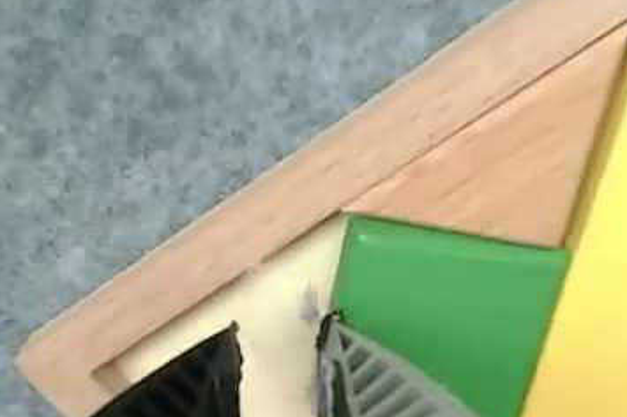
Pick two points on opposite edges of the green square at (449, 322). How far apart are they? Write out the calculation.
Real size ≈ 3.4 cm
Edges: (333, 297), (541, 343)
Size in pixels = sqrt((541 - 333)^2 + (343 - 297)^2) = 213 px
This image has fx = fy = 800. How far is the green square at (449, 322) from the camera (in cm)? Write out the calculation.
Distance = focal length * real size / size in pixels = 800 * 3.4 / 213 = 12.8 cm
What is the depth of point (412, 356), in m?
0.128
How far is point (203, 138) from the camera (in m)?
0.129
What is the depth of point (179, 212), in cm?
13.4
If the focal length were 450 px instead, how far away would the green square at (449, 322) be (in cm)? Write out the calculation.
Distance = focal length * real size / size in pixels = 450 * 3.4 / 213 = 7.2 cm
